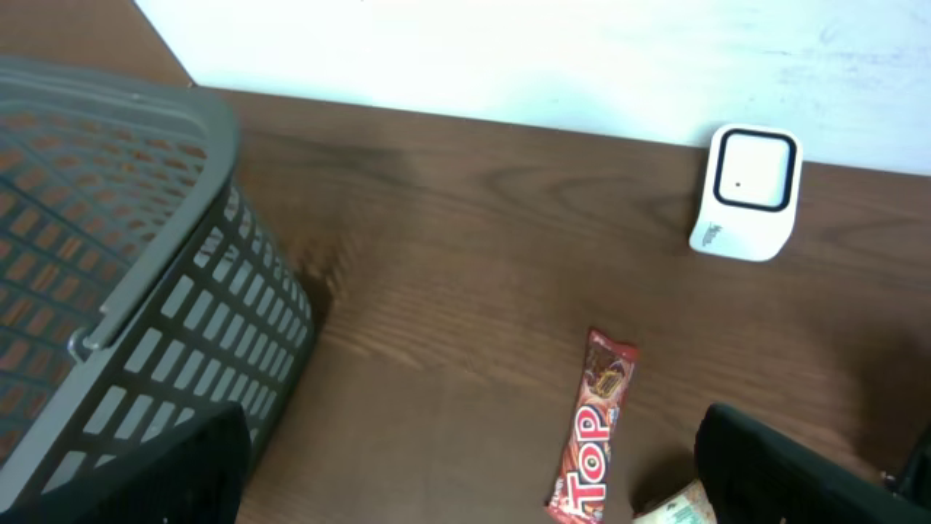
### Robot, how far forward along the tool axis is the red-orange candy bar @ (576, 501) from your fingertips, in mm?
207 millimeters

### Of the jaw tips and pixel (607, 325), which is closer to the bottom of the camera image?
The jaw tips

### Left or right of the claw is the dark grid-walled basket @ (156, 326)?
Left

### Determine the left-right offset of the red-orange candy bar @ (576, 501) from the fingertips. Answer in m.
Right 0.095 meters

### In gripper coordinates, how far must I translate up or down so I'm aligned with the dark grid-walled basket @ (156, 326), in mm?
Down 86 millimeters

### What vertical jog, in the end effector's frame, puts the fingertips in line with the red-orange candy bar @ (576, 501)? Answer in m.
Down 0.296 meters

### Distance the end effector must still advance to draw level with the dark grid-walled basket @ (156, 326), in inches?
6.4 inches

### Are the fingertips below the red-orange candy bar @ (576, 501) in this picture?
No

